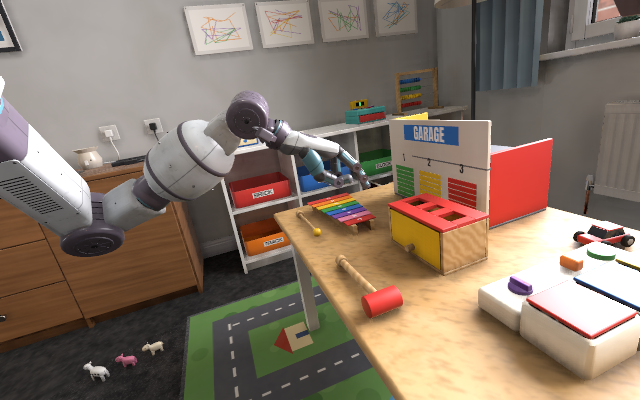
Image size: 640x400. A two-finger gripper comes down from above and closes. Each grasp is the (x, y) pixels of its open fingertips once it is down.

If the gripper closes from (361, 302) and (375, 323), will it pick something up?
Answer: Yes

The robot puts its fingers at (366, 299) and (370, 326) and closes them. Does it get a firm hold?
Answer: Yes

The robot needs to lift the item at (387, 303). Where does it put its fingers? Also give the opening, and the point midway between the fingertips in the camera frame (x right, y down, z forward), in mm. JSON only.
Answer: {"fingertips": [[360, 312], [404, 302]], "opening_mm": 84, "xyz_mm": [114, 196, 554]}

